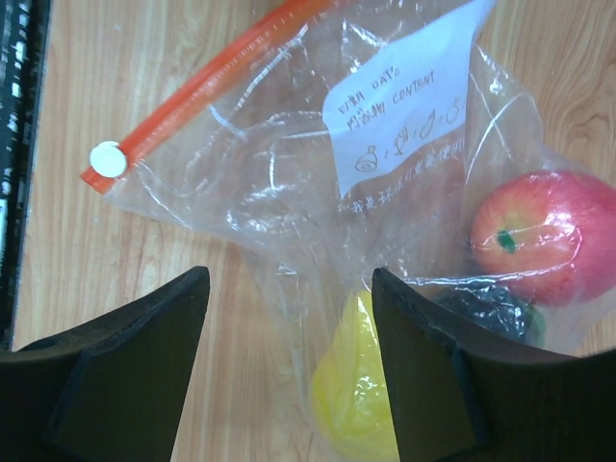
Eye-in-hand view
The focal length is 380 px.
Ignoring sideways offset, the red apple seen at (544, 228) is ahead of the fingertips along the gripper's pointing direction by 4.1 centimeters.
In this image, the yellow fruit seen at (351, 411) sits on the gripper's right.
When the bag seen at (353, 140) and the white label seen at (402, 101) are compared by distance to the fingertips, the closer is the bag.
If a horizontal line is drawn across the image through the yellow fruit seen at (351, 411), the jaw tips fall above it.
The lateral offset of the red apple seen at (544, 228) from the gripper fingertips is 12.9 centimeters right.
